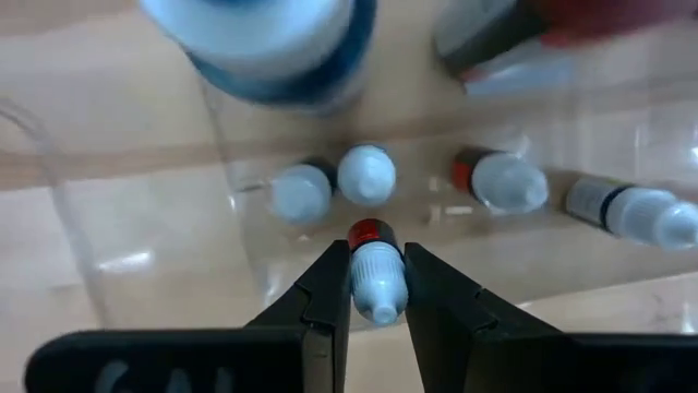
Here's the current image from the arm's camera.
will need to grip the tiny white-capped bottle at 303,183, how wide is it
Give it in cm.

1.8 cm

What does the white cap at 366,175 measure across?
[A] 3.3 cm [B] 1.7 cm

B

